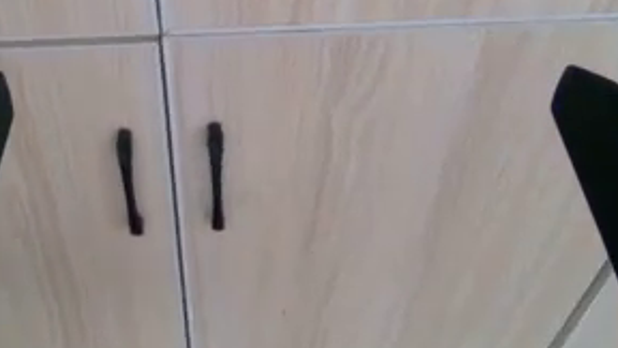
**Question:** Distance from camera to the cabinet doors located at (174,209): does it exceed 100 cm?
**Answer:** no

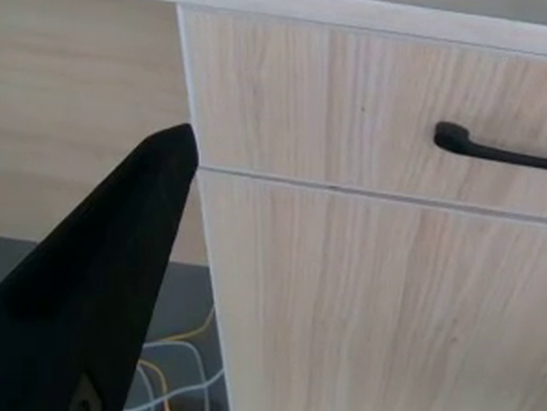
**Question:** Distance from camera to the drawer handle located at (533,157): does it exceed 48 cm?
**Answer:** no

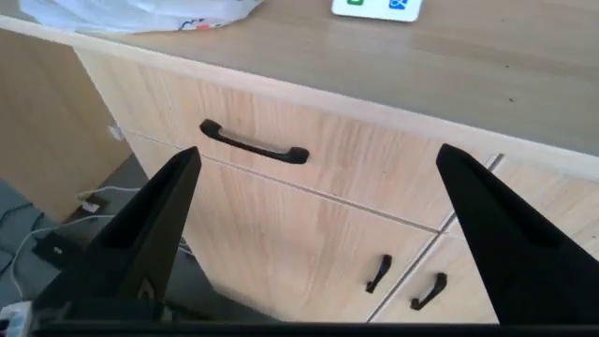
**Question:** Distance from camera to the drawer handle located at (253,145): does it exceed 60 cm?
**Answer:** no

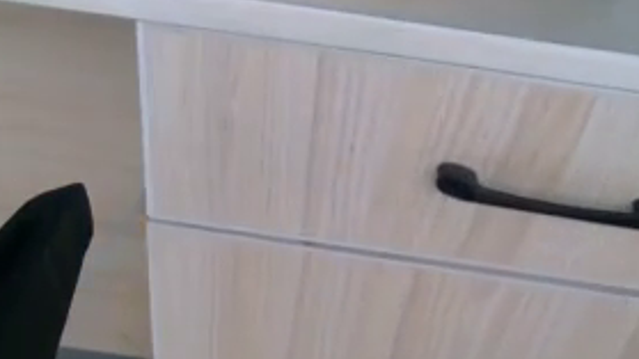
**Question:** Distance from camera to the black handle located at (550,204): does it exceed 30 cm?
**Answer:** yes

